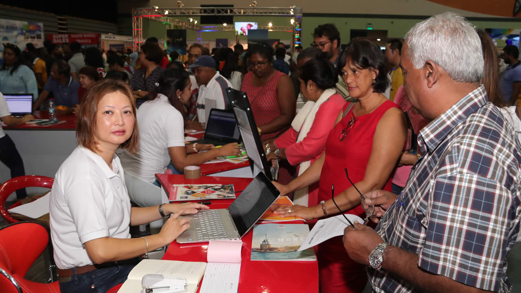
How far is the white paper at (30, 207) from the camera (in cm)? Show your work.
Edge pixels: (8, 211), (50, 193)
Real size ≈ 29.5 cm
Size in pixels = √((50 − 8)² + (211 − 193)²) = 46 px
Focal length ≈ 370 px
Depth = focal length × real size ÷ size in pixels = 370 × 29.5 ÷ 46 = 237.3 cm
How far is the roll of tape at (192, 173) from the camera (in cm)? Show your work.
Edge pixels: (183, 172), (200, 172)
Real size ≈ 11.3 cm
Size in pixels = 200 − 183 = 17 px
Depth = focal length × real size ÷ size in pixels = 370 × 11.3 ÷ 17 = 245.9 cm
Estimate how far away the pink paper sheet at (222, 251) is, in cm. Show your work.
Edge pixels: (207, 250), (241, 252)
Real size ≈ 13.0 cm
Size in pixels = √((241 − 207)² + (252 − 250)²) = 34 px
Depth = focal length × real size ÷ size in pixels = 370 × 13.0 ÷ 34 = 141.5 cm
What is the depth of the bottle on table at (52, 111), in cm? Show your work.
Edge pixels: (51, 99), (52, 120)
Real size ≈ 26.9 cm
Size in pixels = √((52 − 51)² + (120 − 99)²) = 21 px
Depth = focal length × real size ÷ size in pixels = 370 × 26.9 ÷ 21 = 474.0 cm
